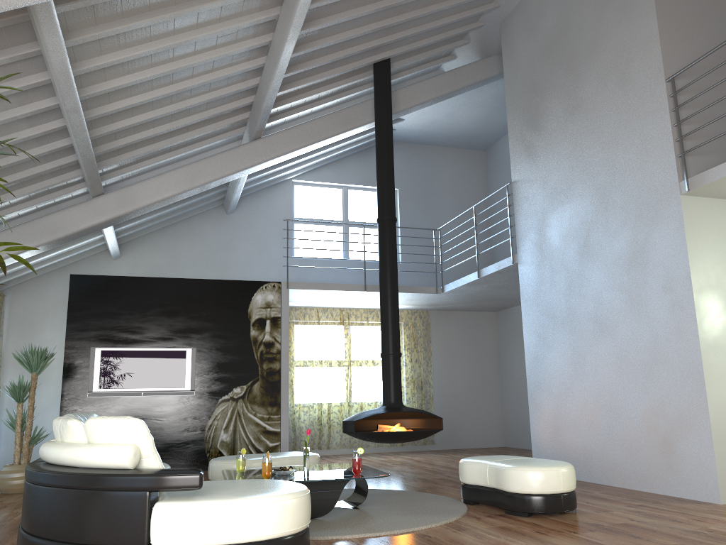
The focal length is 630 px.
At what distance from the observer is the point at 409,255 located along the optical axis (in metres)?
11.8

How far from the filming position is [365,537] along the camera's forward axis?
12.9 ft

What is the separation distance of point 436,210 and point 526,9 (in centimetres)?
482

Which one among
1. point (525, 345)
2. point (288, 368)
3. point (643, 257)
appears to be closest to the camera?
point (643, 257)

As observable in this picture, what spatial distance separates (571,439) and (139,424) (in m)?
4.84

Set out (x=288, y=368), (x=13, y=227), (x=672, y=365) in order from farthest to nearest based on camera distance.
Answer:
1. (x=288, y=368)
2. (x=13, y=227)
3. (x=672, y=365)

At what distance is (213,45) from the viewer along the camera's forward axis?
5745mm

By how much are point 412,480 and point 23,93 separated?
5254mm

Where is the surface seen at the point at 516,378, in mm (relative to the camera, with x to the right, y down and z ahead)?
(2752, 1900, 11272)

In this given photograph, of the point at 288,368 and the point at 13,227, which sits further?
the point at 288,368

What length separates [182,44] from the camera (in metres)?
5.35

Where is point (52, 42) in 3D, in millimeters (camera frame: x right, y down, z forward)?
(-2067, -1525, 4180)

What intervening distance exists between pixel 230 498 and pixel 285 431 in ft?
19.0

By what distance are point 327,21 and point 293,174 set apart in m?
5.18

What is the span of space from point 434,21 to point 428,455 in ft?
21.2

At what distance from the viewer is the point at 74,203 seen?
25.0ft

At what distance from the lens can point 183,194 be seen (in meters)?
7.51

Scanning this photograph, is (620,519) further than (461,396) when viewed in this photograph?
No

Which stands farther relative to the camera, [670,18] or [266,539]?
[670,18]

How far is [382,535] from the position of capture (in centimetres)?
399

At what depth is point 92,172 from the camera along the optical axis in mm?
6472

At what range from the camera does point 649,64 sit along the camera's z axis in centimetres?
577

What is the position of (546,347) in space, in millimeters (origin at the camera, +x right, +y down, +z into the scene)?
(2080, 849, 7135)
